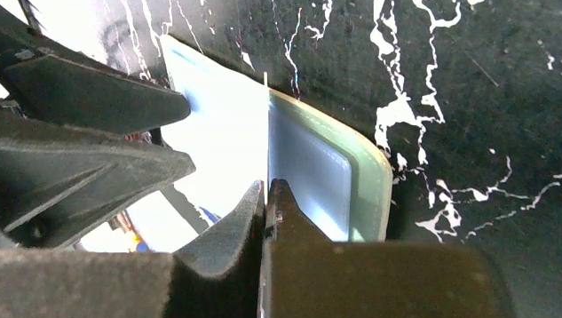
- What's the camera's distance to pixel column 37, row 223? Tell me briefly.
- 17.4 centimetres.
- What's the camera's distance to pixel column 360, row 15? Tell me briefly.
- 10.4 centimetres.
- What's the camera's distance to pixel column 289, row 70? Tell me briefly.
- 14.0 centimetres.
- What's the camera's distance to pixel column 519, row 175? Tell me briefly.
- 8.9 centimetres.
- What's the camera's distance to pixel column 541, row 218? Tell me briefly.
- 9.0 centimetres.
